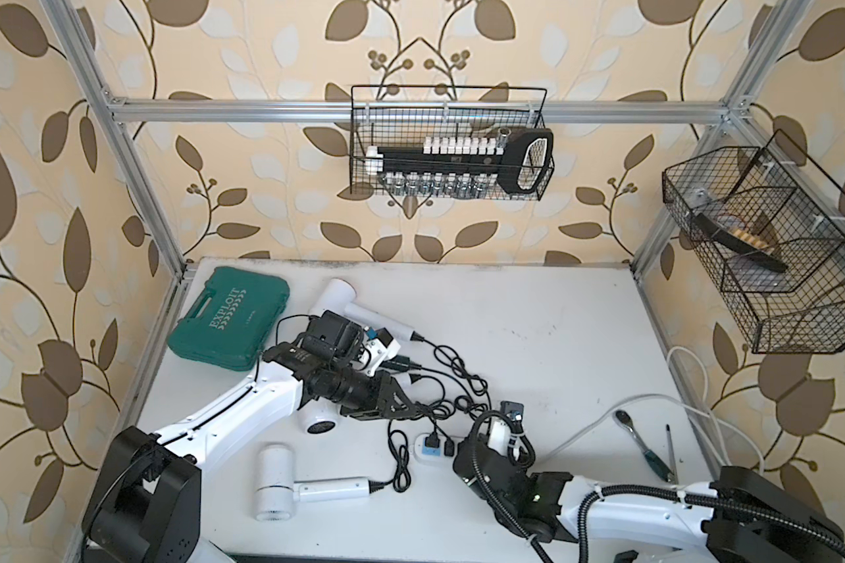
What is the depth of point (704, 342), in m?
1.035
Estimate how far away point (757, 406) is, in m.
0.887
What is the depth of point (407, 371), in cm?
100.7
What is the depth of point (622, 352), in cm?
105.4
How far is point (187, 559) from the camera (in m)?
0.487
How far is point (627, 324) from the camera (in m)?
1.111
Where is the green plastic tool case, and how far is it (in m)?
(228, 320), 1.056 m
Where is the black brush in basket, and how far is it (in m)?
(750, 244), 0.762 m
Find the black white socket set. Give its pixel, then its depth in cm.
(522, 162), 85.7 cm
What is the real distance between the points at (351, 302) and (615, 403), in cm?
59.2
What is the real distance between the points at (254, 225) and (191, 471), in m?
0.828
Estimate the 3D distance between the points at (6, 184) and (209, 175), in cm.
41.0
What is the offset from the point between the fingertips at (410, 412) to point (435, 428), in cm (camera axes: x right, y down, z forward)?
4.9, 4.2, 6.4
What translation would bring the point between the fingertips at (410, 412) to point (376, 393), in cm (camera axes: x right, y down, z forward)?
-5.5, -4.4, -8.1
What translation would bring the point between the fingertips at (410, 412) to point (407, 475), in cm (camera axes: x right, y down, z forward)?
-0.1, 13.1, 8.2
